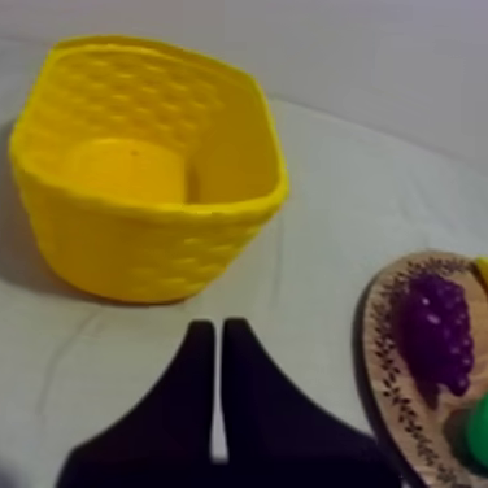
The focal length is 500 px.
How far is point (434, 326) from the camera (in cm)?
39.4
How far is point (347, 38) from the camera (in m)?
0.619
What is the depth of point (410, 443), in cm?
34.8
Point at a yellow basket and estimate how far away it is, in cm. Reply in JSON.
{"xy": [149, 170], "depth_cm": 48.7}
